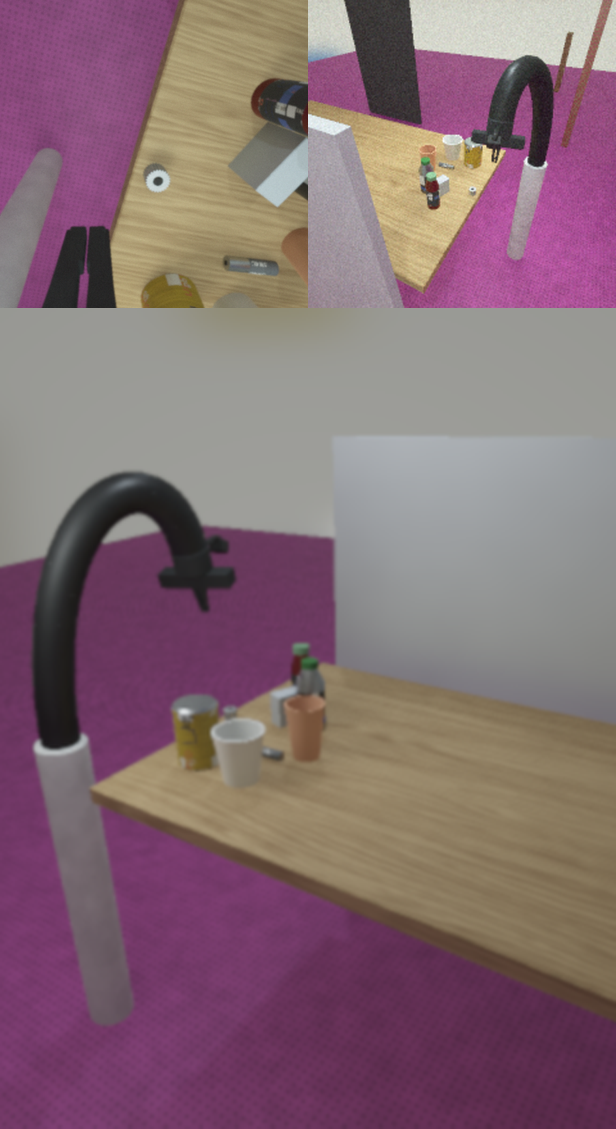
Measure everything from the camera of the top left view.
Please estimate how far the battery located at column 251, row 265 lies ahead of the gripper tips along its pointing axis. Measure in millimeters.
140 mm
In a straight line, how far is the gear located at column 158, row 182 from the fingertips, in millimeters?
202 mm
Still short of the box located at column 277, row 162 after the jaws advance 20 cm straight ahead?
No
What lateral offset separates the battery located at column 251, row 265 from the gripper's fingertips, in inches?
Right 7.0 in
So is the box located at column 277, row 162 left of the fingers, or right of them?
Right
